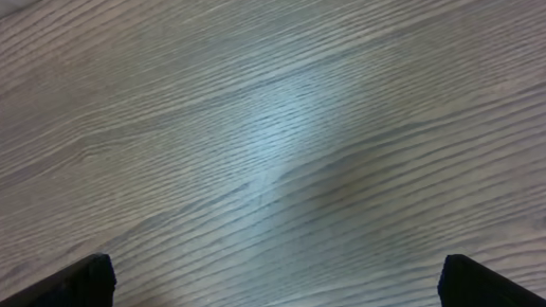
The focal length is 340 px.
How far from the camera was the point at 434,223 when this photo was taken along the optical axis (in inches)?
12.51

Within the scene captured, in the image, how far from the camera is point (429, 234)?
31.9 cm

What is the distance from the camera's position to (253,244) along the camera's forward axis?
1.113 ft

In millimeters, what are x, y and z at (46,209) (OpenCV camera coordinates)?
(-244, 60, 366)

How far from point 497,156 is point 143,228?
0.35 metres

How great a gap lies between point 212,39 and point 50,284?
298 mm

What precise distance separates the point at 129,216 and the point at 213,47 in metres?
0.19

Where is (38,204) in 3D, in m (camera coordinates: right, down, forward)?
(-0.252, 0.055, 0.367)

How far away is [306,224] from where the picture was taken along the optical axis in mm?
332

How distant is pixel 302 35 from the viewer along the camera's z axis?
0.32 m

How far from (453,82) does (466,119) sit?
0.04 m

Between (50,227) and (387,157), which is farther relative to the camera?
(50,227)

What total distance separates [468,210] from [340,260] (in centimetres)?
12.6

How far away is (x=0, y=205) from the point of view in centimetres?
37.3

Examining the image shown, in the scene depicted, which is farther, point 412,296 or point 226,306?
point 226,306

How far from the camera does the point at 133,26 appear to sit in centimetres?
34.5

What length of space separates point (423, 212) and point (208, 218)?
20.5 centimetres

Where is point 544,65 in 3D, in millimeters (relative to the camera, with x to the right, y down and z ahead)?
(240, -78, 300)

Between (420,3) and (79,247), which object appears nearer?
(420,3)

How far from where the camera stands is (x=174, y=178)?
1.136ft

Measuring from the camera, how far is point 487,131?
30.8 cm
